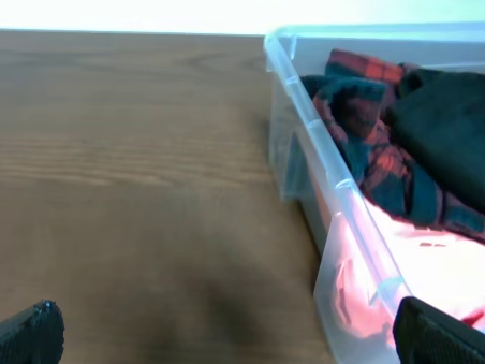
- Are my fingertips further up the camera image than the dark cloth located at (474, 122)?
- No.
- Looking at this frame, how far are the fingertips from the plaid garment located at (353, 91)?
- 15.7 centimeters.
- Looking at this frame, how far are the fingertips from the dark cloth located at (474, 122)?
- 21.8 centimeters.
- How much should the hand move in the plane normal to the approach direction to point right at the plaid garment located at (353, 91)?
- Right by 7.6 centimeters, then up by 3.7 centimeters.
